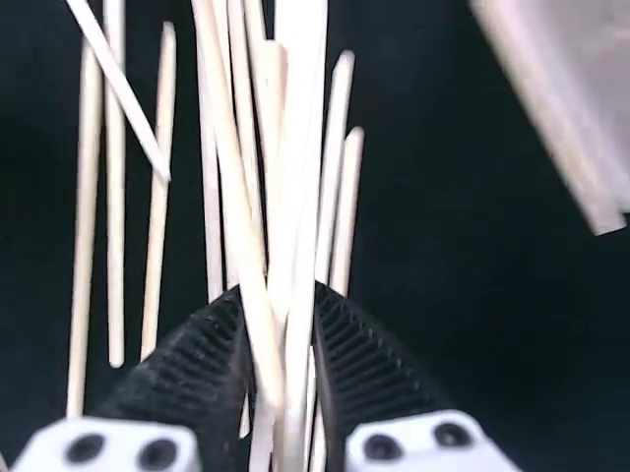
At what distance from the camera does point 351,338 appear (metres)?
0.112
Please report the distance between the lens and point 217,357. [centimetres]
10.1
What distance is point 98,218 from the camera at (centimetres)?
17.5
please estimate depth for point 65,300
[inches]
7.0
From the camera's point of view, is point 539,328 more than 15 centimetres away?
yes
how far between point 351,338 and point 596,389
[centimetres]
17.4
